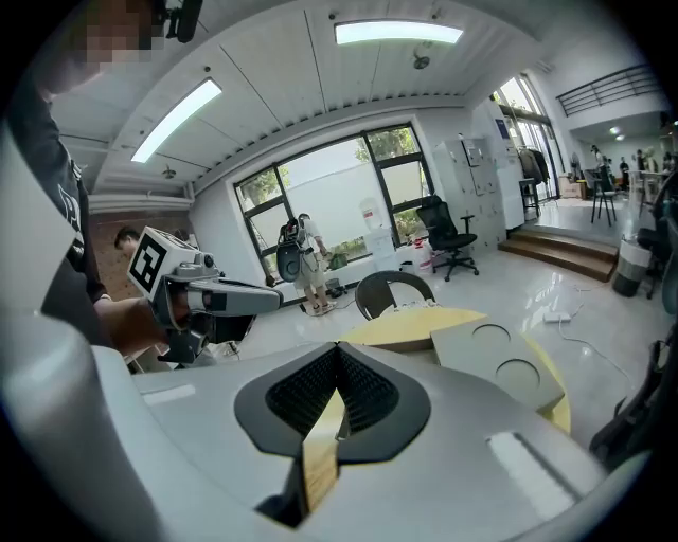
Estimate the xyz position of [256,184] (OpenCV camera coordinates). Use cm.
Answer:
(-155.2, -153.5, 264.4)

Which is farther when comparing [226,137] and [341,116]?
[341,116]

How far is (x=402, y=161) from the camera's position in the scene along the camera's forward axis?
247.3 centimetres

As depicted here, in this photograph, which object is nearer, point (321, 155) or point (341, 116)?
point (341, 116)

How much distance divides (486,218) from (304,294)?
3304 mm

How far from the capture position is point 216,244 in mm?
2609

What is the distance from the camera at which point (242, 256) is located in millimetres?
2656

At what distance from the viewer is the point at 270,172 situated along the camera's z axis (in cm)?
257.2

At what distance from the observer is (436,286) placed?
1.847 m

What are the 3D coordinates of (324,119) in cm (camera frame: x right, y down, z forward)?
(-22.9, -230.5, 198.8)

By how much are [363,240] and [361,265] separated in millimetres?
496

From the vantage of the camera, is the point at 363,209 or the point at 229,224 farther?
the point at 229,224

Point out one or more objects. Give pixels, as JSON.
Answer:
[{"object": "lid", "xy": [498, 361]}]

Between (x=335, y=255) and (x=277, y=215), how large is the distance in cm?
131.2

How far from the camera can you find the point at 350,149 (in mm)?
2448

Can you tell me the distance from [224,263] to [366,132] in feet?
11.596

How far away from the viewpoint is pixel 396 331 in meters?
0.454

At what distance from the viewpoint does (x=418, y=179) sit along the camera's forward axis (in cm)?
257.6
